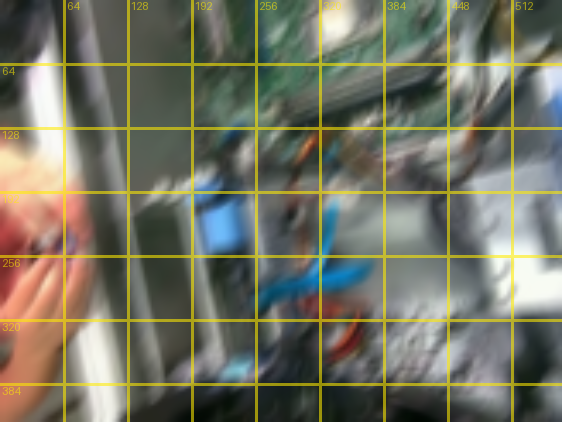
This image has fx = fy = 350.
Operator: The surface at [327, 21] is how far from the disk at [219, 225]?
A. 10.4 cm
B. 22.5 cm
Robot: B
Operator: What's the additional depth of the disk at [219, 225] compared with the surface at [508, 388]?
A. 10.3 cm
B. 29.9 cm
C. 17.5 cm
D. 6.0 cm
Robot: D
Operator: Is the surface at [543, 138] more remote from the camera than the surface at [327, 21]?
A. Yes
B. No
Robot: B
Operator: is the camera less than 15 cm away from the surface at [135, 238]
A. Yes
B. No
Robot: B
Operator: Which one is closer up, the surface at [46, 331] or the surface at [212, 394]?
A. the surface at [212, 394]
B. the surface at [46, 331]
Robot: A
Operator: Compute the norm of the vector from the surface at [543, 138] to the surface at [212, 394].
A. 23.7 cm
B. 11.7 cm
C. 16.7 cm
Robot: C
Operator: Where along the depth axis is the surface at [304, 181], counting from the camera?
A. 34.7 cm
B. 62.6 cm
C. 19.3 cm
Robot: A
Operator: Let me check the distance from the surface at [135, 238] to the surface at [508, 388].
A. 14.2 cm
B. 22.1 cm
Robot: B
